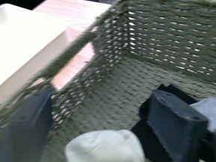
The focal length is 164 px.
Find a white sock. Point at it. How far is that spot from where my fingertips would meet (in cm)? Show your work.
Where the fingertips would meet: pixel (99, 99), depth ≈ 11.2 cm
White sock: pixel (104, 154), depth ≈ 19.1 cm
Ahead = object depth - fingertip depth = 19.1 - 11.2 = 7.9 cm
Right of the fingertips ≈ 1.2 cm
Down from the fingertips ≈ 7.0 cm
Straight-line distance = √(ahead² + right² + down²) = √(7.9² + 1.2² + 7.0²) = 10.6 cm
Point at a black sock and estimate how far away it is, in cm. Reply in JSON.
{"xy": [149, 144], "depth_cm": 21.1}
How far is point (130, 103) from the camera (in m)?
0.26
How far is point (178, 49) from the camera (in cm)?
24.7
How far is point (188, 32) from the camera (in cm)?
21.9
